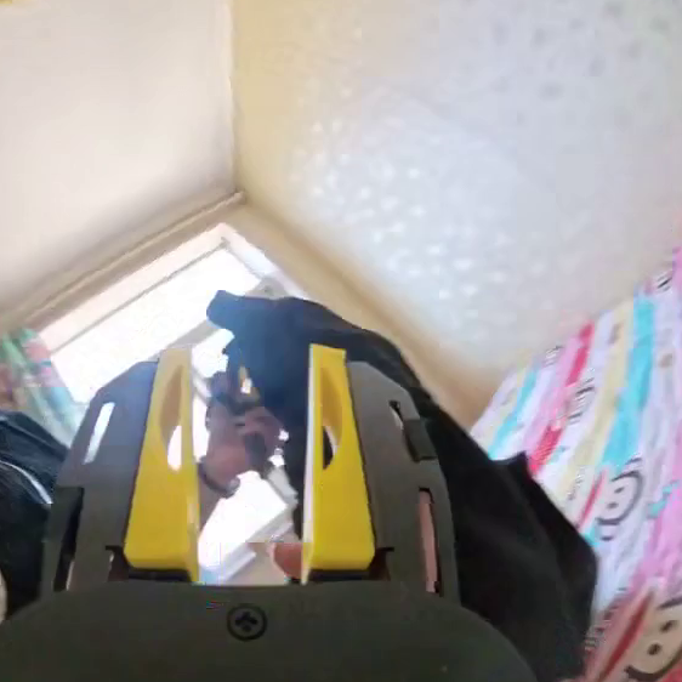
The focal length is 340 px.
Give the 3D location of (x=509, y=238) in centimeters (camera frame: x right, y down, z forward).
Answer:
(80.6, -46.9, 150.8)

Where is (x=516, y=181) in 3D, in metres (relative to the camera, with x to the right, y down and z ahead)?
(0.788, -0.668, 1.323)

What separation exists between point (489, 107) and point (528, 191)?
1.226 feet

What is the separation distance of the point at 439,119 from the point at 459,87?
182mm

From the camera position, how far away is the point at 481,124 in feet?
4.140

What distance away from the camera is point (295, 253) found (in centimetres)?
259.7

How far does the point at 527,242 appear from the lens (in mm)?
1450

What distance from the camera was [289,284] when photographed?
2.464m

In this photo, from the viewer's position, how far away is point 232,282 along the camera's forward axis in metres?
2.580

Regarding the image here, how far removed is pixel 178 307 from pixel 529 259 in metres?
2.275

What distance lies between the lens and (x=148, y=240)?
2188mm

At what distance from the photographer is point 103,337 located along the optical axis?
2.062m

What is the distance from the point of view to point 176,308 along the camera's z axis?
92.22 inches

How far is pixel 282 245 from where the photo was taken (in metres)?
2.594

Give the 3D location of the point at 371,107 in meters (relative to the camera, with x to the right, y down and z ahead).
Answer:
(0.221, -1.157, 1.514)
